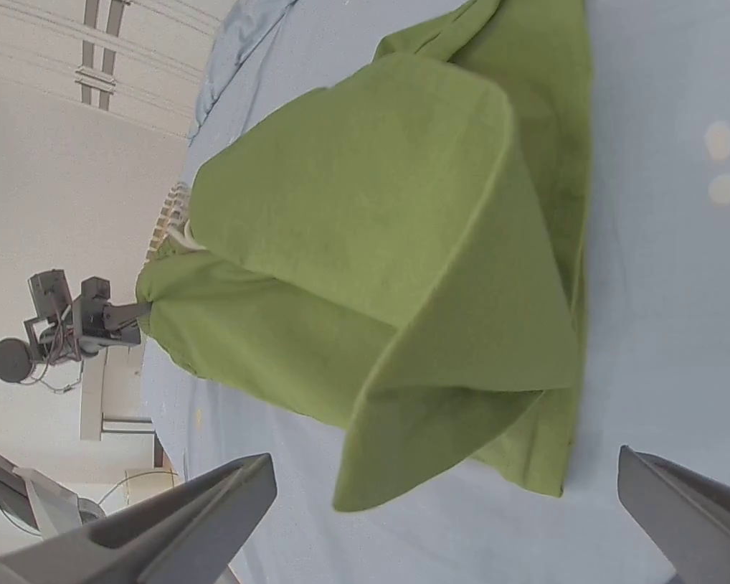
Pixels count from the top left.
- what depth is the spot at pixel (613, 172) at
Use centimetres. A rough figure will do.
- Approximately 12 cm
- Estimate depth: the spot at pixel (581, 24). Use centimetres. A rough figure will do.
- Approximately 13 cm
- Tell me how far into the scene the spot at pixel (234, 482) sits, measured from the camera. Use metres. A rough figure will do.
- Approximately 0.08 m
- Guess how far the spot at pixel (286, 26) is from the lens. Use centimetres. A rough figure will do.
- Approximately 60 cm
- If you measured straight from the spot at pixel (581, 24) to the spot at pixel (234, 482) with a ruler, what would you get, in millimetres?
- Approximately 213 mm
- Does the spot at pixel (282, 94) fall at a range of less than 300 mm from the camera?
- No
